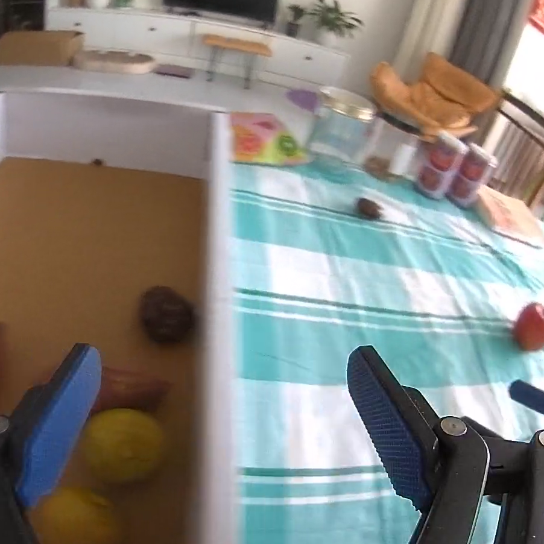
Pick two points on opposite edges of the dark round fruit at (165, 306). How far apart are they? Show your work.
Real size ≈ 4.7 cm
Edges: (161, 285), (173, 344)
Size in the image = √((173 - 161)² + (344 - 285)²) = 60 px
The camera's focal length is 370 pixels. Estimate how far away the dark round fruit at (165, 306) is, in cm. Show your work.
Depth = focal length · real size / size in the image = 370 · 4.7 / 60 = 29.0 cm
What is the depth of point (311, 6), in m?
2.349
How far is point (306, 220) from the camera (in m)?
0.467
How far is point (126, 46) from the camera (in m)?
2.445
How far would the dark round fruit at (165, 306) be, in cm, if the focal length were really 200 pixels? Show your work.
Depth = focal length · real size / size in the image = 200 · 4.7 / 60 = 15.7 cm
